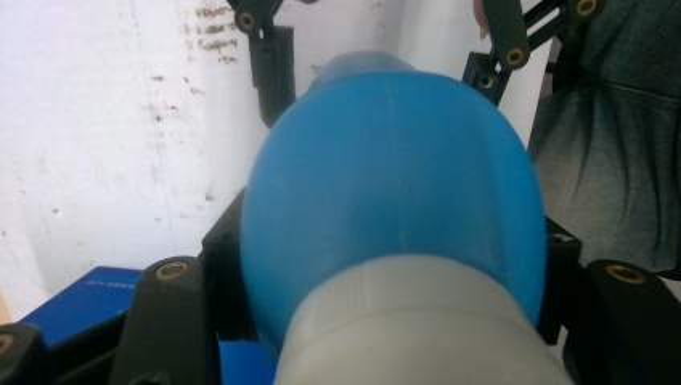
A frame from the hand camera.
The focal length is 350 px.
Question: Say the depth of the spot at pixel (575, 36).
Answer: 376 mm

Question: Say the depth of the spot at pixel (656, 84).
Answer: 330 mm

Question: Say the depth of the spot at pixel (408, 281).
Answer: 61 mm

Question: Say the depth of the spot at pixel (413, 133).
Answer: 76 mm

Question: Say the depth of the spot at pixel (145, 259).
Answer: 336 mm

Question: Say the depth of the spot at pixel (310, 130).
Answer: 80 mm

